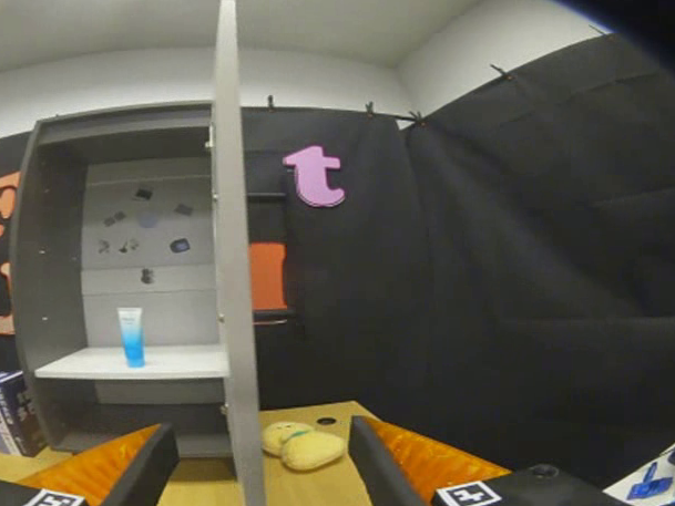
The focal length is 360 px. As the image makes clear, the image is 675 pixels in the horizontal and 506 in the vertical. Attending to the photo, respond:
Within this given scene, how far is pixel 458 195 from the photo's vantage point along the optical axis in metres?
1.303

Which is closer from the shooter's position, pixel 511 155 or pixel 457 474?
pixel 457 474

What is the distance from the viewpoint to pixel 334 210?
130.8 centimetres

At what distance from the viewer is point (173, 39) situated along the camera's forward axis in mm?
1555

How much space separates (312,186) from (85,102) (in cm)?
126.1

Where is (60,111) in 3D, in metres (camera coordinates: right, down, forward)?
(-1.273, -0.890, 1.272)

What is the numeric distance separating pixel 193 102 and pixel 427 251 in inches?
40.70

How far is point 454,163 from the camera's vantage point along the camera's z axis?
1.348 meters

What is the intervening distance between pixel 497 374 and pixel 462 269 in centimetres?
43.5

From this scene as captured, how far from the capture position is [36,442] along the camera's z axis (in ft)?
1.701

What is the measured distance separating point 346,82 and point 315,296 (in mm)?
1551

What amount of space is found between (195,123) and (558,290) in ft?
3.552

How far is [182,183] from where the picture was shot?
2.820 feet

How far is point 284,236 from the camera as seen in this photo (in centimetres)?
123.2

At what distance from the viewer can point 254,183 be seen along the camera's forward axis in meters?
1.242

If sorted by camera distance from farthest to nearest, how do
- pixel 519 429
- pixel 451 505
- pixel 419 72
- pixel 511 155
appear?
pixel 419 72 → pixel 511 155 → pixel 519 429 → pixel 451 505

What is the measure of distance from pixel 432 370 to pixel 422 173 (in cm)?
89.4

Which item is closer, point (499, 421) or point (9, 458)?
point (9, 458)

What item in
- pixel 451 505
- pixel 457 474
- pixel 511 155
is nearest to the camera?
pixel 451 505

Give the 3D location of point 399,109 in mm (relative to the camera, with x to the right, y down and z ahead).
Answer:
(411, -996, 2015)

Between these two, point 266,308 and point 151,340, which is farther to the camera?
point 266,308

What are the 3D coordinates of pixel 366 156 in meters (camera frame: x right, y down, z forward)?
(0.126, -0.437, 1.393)

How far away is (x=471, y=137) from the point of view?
1.281 metres
